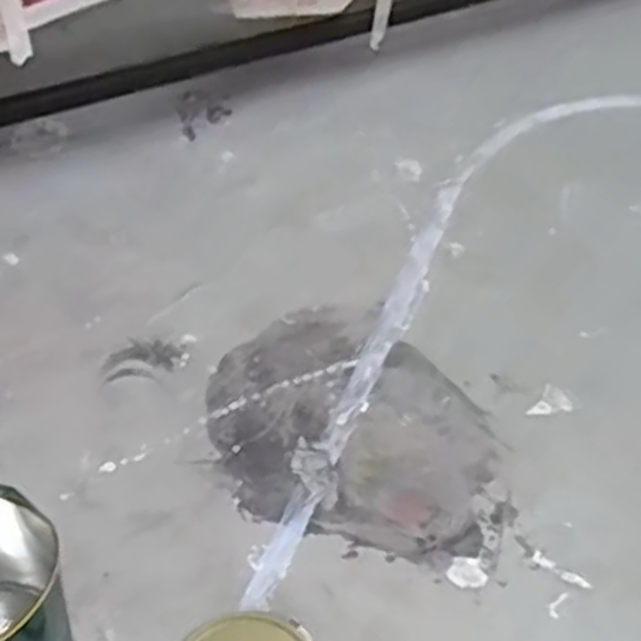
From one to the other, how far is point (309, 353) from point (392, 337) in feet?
0.356

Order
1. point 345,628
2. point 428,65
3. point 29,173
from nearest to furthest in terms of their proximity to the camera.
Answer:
point 345,628 < point 29,173 < point 428,65

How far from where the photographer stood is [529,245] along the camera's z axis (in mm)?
1247

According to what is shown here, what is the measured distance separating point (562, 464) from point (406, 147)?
55.8cm

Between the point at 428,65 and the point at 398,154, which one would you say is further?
the point at 428,65

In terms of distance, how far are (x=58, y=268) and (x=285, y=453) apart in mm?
385

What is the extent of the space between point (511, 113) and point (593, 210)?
23.0 cm

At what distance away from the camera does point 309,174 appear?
1305mm

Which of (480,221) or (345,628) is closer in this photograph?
(345,628)

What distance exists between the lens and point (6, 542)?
75.6cm

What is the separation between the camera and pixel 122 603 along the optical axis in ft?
2.728

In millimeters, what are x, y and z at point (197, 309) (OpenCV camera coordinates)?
(-152, -13, 1099)

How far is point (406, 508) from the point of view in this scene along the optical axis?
37.06 inches

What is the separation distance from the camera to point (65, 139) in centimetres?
128.0

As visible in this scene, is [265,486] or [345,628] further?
[265,486]

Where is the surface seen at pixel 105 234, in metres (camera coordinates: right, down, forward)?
(-0.278, -0.110, 1.157)

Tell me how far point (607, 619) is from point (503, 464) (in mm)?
198

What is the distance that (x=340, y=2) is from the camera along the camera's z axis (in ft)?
4.161

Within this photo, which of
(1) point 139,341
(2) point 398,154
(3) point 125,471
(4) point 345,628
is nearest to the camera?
(4) point 345,628

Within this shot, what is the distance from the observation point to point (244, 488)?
0.932 meters

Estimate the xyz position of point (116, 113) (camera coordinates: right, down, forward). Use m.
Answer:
(-0.300, -0.300, 1.337)

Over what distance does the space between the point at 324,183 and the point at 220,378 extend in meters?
0.385

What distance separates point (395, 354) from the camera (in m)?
1.091
